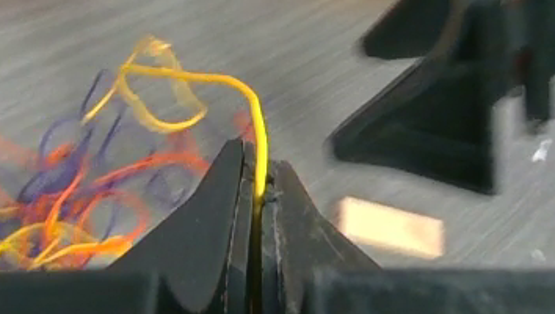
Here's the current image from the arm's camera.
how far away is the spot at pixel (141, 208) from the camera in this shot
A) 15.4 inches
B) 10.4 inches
A) 15.4 inches
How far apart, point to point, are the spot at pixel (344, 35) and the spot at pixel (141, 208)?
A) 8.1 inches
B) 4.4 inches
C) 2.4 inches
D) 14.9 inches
A) 8.1 inches
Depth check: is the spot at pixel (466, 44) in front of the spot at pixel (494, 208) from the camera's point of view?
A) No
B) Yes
B) Yes
